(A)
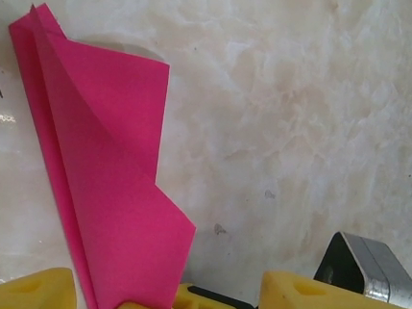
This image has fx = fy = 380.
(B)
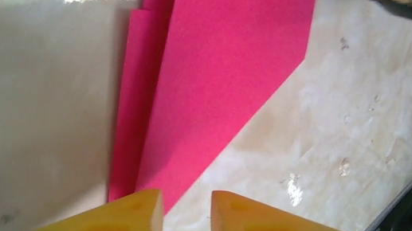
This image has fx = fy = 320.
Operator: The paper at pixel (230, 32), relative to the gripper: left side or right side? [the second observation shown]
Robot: Right
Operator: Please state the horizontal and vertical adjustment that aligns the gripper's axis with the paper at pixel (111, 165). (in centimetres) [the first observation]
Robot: 2.2 cm to the left, 0.2 cm up
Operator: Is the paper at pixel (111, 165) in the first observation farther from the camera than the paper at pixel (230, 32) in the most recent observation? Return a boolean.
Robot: True
